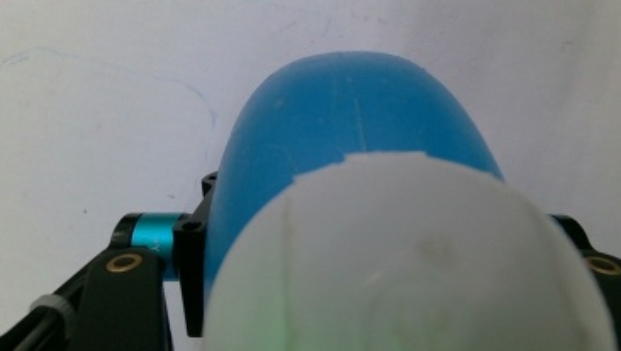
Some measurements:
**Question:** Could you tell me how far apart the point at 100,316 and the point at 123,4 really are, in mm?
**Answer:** 271 mm.

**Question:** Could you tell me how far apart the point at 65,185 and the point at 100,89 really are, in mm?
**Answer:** 71 mm.

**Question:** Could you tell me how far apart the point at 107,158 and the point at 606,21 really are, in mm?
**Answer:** 333 mm.

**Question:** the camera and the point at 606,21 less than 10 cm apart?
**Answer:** No.

